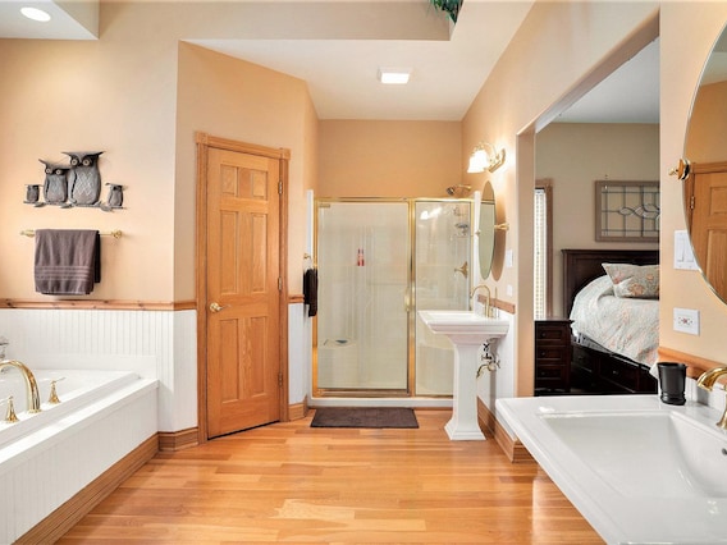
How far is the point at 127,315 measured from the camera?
3.11 m

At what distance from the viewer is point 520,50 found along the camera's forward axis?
3012 millimetres

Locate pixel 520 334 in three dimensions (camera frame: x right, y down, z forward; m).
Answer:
(0.99, 0.39, 3.05)

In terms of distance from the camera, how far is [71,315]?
3.12 metres

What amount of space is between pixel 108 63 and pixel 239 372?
227 centimetres

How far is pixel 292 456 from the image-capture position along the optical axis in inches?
121

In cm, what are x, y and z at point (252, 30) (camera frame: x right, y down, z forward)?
(-73, -160, 316)

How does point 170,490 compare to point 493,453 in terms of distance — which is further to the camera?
point 493,453

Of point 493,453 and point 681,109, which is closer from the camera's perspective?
point 681,109

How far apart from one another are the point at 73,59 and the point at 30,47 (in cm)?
29

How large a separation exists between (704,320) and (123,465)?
2852 millimetres

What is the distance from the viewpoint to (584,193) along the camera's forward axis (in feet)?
16.2

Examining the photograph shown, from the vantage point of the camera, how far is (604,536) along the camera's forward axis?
787 mm

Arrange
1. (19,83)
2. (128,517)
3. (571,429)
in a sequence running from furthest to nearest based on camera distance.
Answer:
1. (19,83)
2. (128,517)
3. (571,429)

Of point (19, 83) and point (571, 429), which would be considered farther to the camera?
point (19, 83)

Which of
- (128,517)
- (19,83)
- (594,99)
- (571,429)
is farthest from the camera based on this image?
(594,99)

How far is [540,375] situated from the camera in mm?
4241

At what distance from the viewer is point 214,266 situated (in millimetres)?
3312

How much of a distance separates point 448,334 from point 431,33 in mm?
2020

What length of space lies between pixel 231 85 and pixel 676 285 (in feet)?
9.82

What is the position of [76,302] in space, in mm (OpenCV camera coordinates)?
(-1874, 196, 3111)

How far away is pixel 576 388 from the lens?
463 cm

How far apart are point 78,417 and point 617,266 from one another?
4432 millimetres
